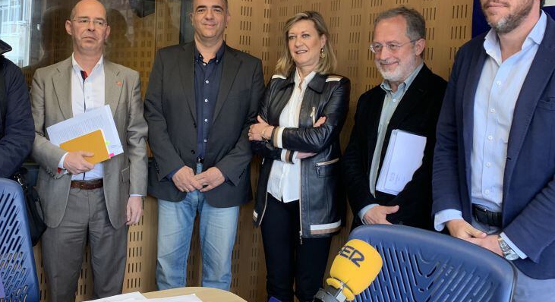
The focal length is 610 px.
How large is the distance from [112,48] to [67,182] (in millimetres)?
1021

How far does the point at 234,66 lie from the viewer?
354 centimetres

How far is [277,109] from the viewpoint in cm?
338

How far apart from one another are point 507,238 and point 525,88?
53 centimetres

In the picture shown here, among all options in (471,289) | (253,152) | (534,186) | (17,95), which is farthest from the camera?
(253,152)

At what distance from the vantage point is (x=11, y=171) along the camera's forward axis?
2.86 meters

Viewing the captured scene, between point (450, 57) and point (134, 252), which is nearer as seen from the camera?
point (450, 57)

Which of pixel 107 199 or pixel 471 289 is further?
pixel 107 199

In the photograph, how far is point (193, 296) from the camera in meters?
1.98

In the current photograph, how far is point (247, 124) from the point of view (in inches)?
140

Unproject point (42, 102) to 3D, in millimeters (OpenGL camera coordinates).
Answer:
(-1270, 260, -3244)

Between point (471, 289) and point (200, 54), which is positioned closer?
point (471, 289)

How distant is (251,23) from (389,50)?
167 centimetres

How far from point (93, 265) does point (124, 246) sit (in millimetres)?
202

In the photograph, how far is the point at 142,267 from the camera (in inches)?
157

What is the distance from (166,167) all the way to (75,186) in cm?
50

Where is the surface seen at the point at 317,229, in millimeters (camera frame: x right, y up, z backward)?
(209, -411, -3260)

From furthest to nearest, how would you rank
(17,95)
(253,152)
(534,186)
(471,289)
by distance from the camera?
1. (253,152)
2. (17,95)
3. (534,186)
4. (471,289)

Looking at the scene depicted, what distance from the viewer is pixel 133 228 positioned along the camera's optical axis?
12.9 feet

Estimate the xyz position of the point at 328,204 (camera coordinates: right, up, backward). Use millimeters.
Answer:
(267, -282, -3289)

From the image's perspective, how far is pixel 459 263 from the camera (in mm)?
1667

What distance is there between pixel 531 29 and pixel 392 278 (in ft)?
3.71

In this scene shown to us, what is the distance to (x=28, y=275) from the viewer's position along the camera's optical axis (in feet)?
6.61
